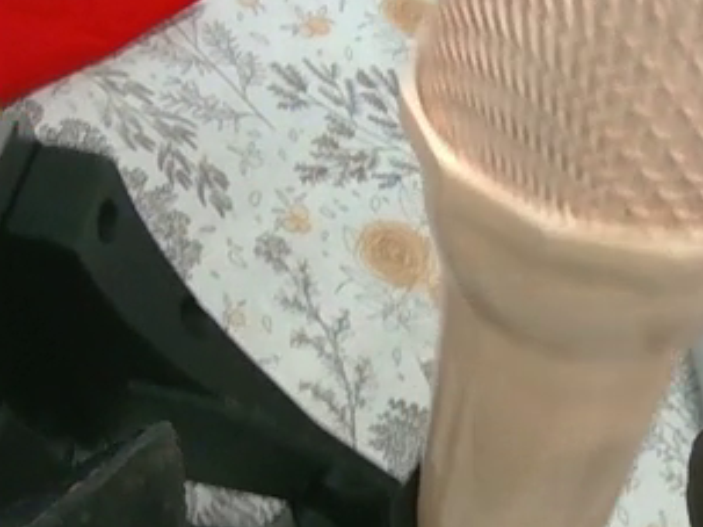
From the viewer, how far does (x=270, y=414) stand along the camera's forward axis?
0.689 ft

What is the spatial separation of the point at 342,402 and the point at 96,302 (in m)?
0.28

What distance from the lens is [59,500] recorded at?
112 millimetres

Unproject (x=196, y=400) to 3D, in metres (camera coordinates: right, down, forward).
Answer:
(-0.031, 0.027, 0.202)

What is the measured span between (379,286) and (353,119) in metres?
0.11

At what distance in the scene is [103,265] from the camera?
0.18 meters

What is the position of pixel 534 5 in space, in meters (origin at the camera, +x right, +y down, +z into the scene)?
(0.017, -0.024, 0.093)

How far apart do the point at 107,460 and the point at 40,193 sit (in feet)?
0.21

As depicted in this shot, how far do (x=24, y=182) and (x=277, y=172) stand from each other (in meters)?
0.34

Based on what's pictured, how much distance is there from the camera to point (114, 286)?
18.1cm

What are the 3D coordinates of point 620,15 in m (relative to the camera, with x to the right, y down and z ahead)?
(0.024, -0.022, 0.090)

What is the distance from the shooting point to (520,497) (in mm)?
148

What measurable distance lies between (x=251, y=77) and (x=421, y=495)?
406mm

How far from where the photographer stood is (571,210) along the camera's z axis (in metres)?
0.10

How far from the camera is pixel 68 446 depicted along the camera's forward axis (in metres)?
0.21

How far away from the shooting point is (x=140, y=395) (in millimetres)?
203

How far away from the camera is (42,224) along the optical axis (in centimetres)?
17.1
